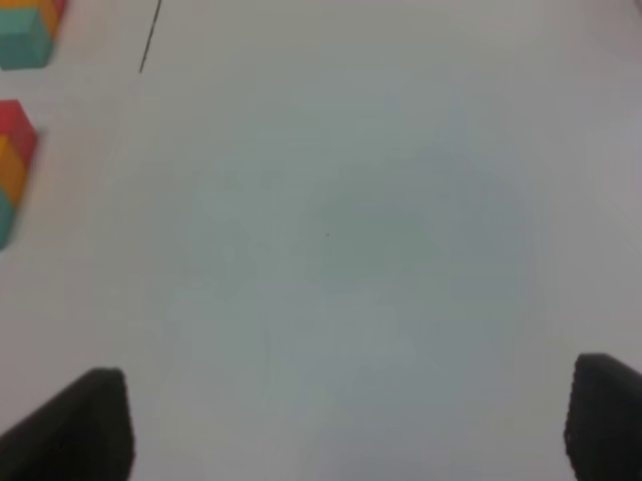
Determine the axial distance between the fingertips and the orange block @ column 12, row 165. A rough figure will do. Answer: roughly 0.34 m
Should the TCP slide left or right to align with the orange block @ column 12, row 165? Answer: left
